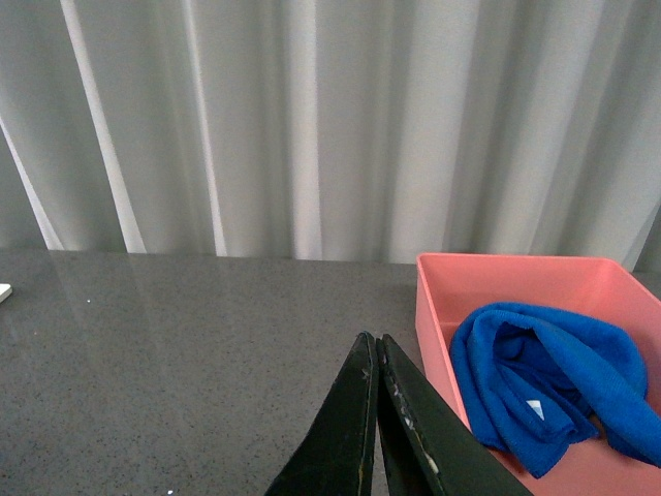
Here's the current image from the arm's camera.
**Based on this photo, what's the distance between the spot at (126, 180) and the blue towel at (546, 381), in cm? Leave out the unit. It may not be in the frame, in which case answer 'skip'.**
64.3

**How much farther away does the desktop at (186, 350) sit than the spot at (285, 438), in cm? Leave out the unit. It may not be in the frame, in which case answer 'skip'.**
11.0

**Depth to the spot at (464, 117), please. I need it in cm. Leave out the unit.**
58.2

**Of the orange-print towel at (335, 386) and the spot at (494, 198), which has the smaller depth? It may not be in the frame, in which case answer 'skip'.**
skip

